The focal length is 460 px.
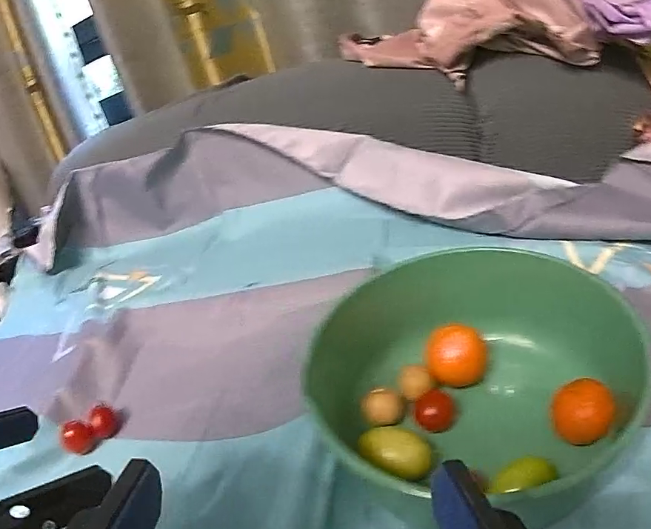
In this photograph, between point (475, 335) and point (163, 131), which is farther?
point (163, 131)

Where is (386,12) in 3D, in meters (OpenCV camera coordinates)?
(0.145, -0.597, 0.942)

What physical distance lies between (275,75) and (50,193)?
18.64 inches

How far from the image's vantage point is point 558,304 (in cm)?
29.1

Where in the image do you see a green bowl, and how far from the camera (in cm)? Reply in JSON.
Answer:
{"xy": [532, 510], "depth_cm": 16.5}

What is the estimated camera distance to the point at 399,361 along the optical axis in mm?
334

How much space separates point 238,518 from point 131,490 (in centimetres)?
19.2

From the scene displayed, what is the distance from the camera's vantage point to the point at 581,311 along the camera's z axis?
0.898 ft

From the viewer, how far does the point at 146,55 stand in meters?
1.03

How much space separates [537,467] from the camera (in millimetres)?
207

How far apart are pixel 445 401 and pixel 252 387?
0.16 metres

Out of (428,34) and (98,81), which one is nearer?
(428,34)

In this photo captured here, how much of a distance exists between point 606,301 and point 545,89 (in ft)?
1.33

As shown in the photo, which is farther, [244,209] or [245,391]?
[244,209]

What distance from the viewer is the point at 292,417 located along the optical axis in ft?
0.99

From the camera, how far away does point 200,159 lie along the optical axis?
66.4 cm

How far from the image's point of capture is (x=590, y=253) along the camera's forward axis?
406 millimetres

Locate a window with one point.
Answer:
[63, 14]

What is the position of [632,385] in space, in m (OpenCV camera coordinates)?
(0.176, 0.059, 0.209)
